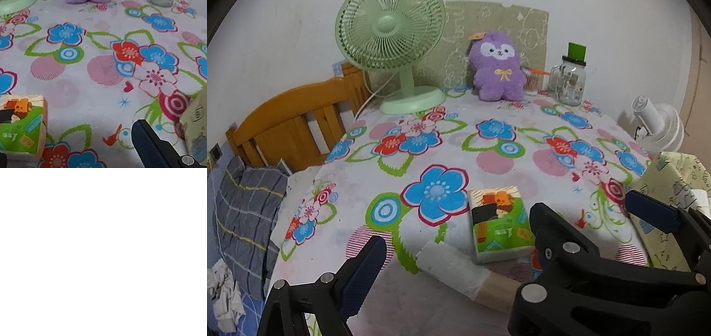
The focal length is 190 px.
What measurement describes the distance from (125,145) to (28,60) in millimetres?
196

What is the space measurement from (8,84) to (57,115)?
0.299 feet

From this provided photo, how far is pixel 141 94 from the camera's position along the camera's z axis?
249 mm

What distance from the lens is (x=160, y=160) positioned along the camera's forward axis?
82mm

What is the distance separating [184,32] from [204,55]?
3.25 inches

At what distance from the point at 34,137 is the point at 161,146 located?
0.123 metres

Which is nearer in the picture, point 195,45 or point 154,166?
point 154,166

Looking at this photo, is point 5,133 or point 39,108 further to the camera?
point 39,108

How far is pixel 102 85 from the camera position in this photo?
25.4 cm

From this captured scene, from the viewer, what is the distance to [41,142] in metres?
0.171

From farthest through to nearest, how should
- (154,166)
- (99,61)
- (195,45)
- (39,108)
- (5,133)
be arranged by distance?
(195,45) → (99,61) → (39,108) → (5,133) → (154,166)

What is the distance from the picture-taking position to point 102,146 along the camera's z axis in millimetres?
193

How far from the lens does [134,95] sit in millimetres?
247

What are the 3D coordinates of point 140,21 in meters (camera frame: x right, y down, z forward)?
(0.088, -0.136, 0.396)

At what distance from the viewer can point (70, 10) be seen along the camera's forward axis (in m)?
0.416

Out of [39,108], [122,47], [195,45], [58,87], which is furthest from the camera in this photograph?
[195,45]

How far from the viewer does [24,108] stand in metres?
0.182

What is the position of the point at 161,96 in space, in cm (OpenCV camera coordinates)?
(8.1, 1.8, 24.8)

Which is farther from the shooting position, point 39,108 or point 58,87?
point 58,87

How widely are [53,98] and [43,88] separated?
23 millimetres

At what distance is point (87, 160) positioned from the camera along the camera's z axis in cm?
18.0

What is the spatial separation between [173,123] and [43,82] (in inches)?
7.22

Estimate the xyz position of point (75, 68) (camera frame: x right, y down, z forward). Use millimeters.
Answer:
(-42, -23, 274)
